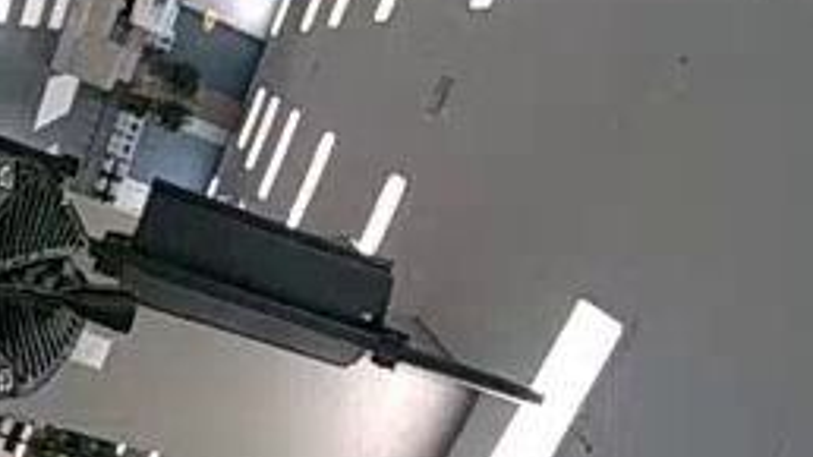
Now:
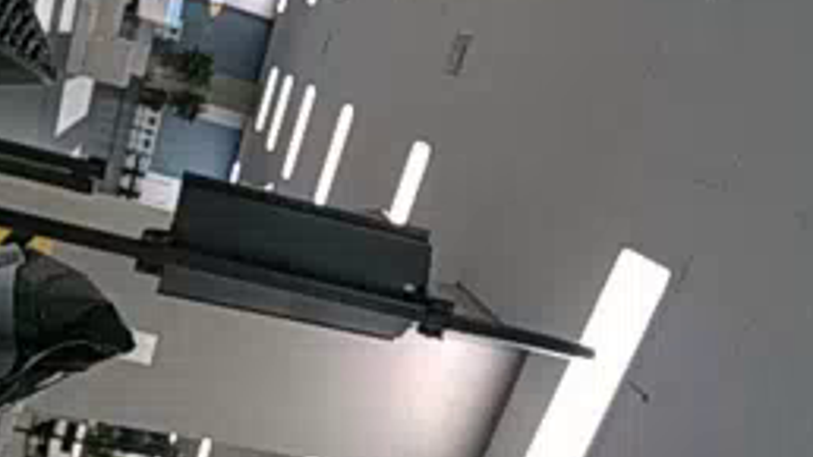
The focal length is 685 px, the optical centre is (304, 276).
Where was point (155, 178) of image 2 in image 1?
[133, 184]
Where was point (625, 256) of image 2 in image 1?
[580, 307]
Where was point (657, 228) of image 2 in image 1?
[613, 282]
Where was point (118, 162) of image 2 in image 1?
[95, 164]
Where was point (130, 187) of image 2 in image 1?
[106, 190]
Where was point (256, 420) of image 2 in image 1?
[203, 436]
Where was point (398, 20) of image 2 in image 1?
[386, 56]
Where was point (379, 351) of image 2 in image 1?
[333, 378]
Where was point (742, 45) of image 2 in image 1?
[708, 115]
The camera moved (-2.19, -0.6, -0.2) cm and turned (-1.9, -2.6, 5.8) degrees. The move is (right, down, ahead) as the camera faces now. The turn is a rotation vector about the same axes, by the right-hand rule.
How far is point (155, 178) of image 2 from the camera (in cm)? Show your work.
Same point in image 1: (133, 184)
Lens distortion: small
Without the rotation = (133, 184) rotated by (1.9, 2.6, -5.8) degrees = (155, 178)
Shift in x = 155 - 155 = 0 px, too small to triangulate
Depth ~ 1098.1 cm
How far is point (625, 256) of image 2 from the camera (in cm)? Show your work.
Same point in image 1: (580, 307)
Lens distortion: small
Without the rotation = (580, 307) rotated by (1.9, 2.6, -5.8) degrees = (617, 255)
Shift in x = 617 - 625 = -8 px, too small to triangulate
Depth ~ 231.2 cm
